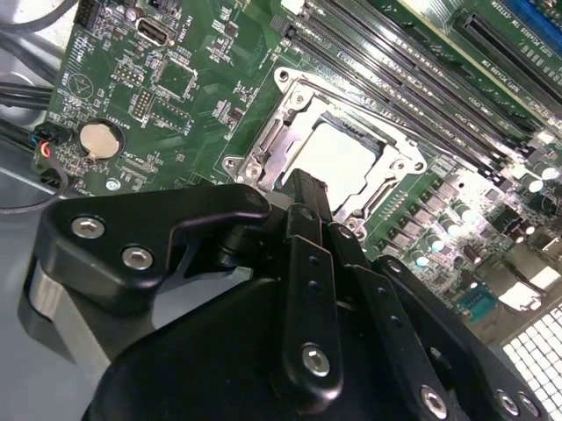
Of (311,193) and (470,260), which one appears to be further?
(470,260)

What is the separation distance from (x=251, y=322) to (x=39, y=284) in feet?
0.146

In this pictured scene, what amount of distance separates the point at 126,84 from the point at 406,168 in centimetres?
15.9

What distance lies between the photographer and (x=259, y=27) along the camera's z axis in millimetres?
168

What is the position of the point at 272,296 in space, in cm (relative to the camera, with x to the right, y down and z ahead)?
(-0.2, 2.1, 8.3)

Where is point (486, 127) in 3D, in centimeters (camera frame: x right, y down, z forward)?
(11.6, -4.5, 19.3)

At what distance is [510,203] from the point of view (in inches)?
8.71

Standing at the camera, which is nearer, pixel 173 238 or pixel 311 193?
pixel 173 238

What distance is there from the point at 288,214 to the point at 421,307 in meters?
0.050

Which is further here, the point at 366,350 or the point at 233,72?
the point at 233,72

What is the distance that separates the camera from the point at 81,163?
0.198m

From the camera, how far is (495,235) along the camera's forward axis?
9.18 inches

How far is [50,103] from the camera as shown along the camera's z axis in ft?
0.594

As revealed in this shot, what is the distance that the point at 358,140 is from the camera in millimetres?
190

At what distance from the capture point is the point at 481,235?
23.2 centimetres

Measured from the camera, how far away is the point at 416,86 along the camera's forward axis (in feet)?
0.594

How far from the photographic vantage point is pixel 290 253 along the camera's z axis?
0.092 metres

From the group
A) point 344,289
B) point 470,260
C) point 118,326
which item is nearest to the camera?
point 118,326

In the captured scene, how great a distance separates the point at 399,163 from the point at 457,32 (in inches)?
2.78

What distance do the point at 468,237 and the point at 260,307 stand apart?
203 mm

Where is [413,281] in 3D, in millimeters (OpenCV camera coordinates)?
(43, 24, 113)

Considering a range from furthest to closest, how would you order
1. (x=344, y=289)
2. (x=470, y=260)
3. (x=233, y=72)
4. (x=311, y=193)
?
(x=470, y=260)
(x=233, y=72)
(x=311, y=193)
(x=344, y=289)

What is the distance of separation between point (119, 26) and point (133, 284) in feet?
0.495
